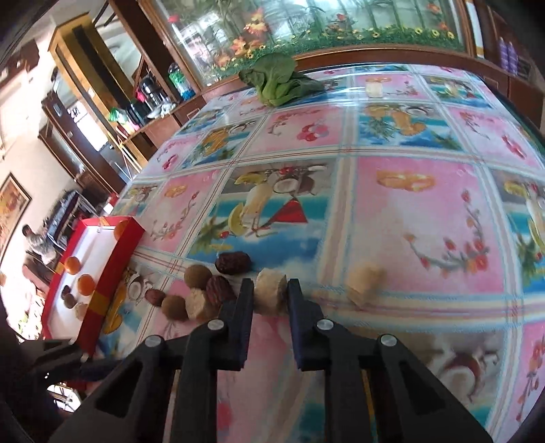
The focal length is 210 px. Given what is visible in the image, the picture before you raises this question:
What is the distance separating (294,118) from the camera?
282 millimetres

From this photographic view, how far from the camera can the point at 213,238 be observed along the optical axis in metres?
0.192

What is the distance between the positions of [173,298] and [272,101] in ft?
1.137

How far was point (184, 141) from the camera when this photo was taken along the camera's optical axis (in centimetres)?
41.8

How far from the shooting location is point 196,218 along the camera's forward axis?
0.731 ft

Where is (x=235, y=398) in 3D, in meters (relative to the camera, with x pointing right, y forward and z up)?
(-0.021, 0.099, -0.105)

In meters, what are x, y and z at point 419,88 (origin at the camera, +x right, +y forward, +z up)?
(0.259, 0.229, 0.246)

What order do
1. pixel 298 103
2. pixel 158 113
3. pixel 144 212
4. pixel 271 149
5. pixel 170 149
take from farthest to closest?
1. pixel 158 113
2. pixel 170 149
3. pixel 298 103
4. pixel 144 212
5. pixel 271 149

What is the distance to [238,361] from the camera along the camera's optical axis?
6.5 cm

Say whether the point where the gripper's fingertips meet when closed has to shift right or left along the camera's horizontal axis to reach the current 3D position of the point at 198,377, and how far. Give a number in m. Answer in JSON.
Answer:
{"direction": "left", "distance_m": 0.023}

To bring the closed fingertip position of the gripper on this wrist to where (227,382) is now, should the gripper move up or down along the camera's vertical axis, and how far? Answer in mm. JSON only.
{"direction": "down", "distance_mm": 62}

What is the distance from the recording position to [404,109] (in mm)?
207

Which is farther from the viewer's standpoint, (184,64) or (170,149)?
(184,64)

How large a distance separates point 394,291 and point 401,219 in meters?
0.054

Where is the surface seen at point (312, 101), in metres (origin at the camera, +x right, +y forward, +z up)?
(0.071, 0.302, 0.218)

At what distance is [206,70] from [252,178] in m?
1.413

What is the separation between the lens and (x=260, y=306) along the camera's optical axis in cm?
11.1

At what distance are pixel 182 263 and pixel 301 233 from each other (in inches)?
4.59

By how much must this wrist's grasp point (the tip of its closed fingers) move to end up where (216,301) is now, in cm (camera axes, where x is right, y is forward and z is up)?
(-3.7, 0.4, -1.2)

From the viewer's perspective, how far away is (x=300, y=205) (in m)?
0.174

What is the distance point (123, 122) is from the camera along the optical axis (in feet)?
4.505

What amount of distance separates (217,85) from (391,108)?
1.291 metres

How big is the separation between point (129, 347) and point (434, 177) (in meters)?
0.324

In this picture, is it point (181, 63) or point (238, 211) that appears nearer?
point (238, 211)

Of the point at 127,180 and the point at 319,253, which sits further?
the point at 127,180

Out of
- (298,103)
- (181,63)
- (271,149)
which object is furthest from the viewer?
(181,63)

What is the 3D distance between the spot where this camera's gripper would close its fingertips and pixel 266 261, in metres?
0.029
